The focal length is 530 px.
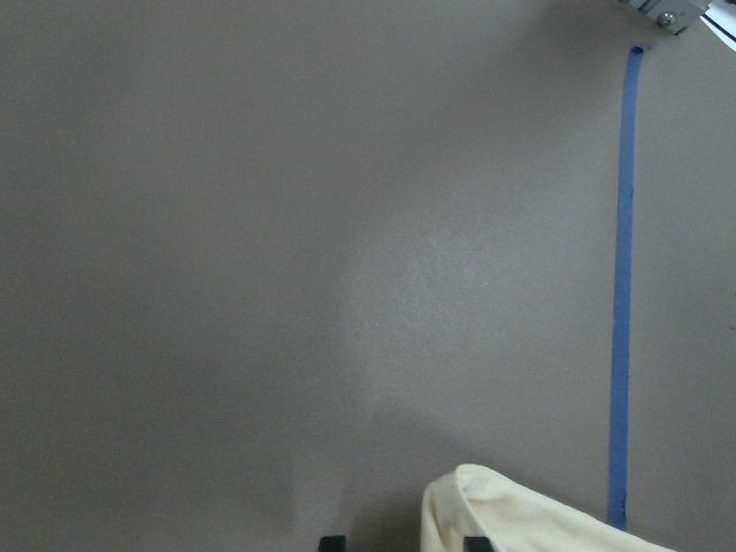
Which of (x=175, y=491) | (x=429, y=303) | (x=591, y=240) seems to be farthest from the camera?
(x=591, y=240)

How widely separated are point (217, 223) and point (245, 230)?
0.010 metres

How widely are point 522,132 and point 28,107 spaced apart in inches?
8.55

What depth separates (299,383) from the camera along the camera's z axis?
0.193 m

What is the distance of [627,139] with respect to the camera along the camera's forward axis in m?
0.300

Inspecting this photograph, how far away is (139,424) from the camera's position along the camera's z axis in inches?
6.75

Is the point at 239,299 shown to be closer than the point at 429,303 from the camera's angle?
Yes

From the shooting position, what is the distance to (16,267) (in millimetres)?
173

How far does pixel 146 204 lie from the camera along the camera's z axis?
194 millimetres

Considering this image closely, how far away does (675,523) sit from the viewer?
0.763ft

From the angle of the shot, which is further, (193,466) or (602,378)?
(602,378)

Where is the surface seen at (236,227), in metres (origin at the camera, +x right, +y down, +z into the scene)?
(-0.050, -0.020, 0.204)

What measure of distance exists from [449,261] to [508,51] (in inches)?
5.29

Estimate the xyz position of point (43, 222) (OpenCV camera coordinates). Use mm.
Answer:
(-110, -19, 180)

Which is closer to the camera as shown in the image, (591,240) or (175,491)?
(175,491)

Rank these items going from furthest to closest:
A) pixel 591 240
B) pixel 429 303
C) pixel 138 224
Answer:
pixel 591 240 → pixel 429 303 → pixel 138 224

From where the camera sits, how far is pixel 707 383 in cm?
26.5

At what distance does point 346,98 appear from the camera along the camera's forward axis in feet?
0.792

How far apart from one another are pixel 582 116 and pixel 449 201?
109mm

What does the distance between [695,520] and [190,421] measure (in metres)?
0.221

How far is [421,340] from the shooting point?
0.710 feet

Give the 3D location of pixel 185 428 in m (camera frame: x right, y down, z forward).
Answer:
(-0.060, 0.049, 0.176)

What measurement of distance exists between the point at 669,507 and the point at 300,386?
0.173 metres
